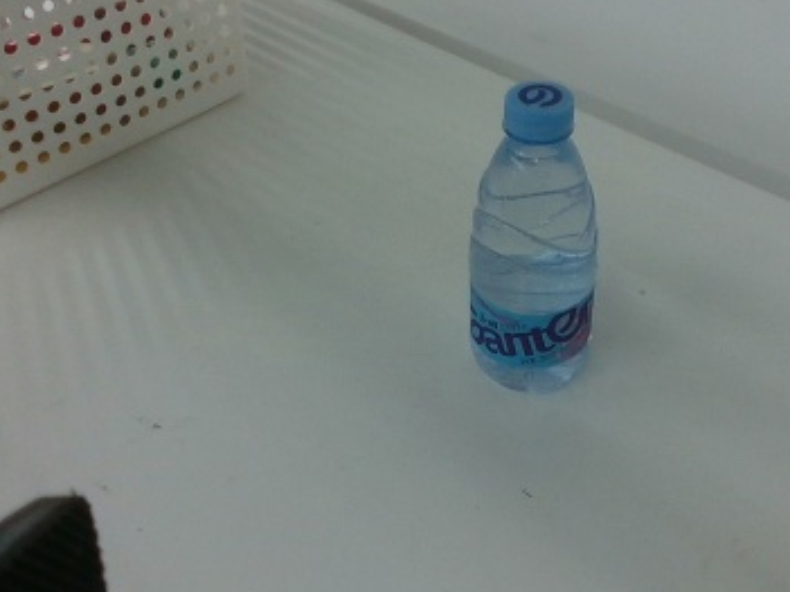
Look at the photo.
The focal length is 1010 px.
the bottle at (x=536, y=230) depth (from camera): 47.8 centimetres
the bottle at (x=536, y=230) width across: 5.9 centimetres
